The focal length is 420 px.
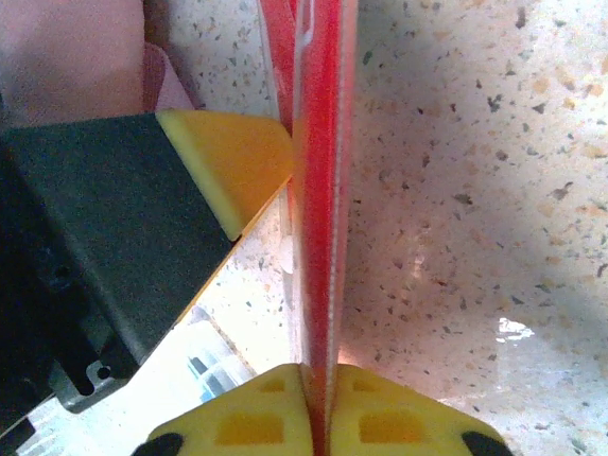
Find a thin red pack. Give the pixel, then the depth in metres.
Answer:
(318, 187), 0.062 metres

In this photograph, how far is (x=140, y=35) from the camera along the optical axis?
0.463ft

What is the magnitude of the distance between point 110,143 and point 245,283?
0.09 meters

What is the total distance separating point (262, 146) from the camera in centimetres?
11.0

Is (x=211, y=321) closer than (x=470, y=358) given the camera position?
No

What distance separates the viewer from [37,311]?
97mm

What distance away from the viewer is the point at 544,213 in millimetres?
89

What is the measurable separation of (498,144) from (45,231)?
102 mm

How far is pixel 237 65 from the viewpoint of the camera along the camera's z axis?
13.6 cm

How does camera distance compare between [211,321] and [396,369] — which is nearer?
[396,369]

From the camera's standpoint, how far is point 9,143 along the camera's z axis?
8.5cm

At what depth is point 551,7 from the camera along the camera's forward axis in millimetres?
80

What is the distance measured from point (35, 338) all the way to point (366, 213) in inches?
3.46

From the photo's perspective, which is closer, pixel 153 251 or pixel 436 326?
pixel 153 251

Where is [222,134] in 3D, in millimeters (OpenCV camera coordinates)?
(-20, -23, 101)

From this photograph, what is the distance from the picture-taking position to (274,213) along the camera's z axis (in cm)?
14.3

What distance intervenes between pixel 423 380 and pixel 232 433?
7.1 centimetres

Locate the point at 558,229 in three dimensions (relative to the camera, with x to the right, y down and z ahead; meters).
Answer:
(0.056, 0.000, 0.089)
